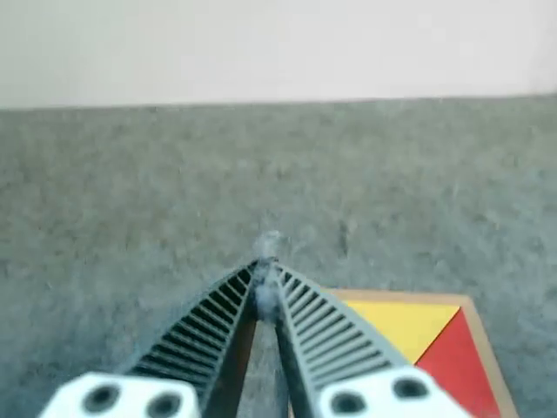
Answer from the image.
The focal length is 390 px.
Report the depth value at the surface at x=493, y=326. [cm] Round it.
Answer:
26 centimeters
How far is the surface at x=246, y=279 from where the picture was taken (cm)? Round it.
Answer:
12 centimeters
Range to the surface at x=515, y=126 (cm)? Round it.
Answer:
48 centimeters
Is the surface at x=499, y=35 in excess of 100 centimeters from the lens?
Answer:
No
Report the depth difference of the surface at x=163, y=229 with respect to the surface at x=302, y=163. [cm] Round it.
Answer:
-8 centimeters
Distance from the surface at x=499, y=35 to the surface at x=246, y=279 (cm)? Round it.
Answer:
51 centimeters
